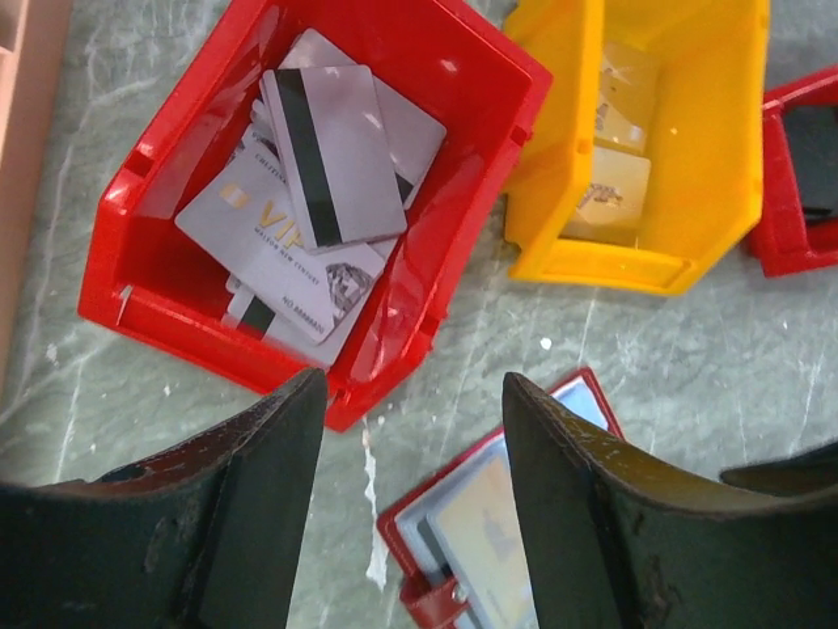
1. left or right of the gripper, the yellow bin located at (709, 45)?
Right.
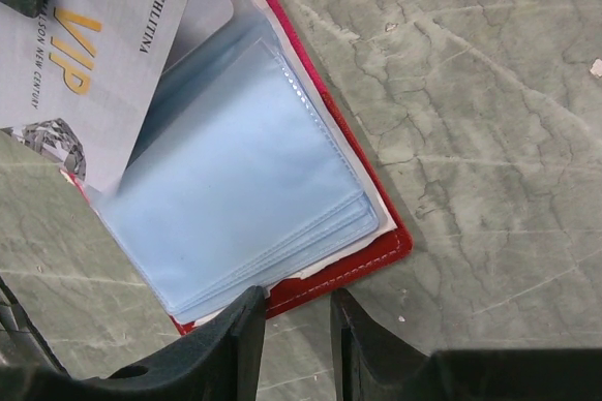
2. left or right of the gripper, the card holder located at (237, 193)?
Left.
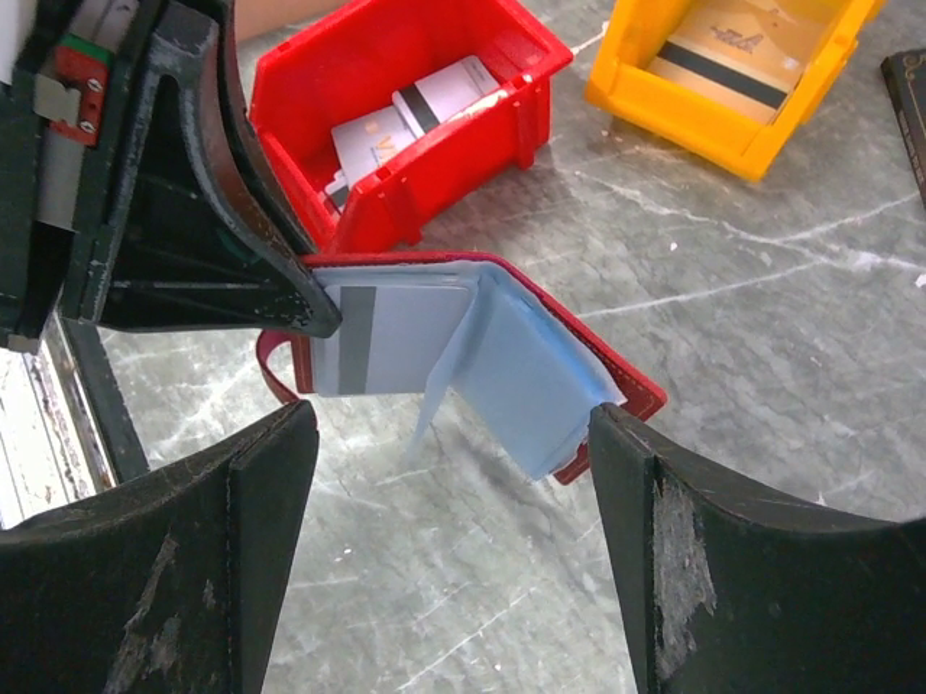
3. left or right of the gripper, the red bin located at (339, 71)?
Left.
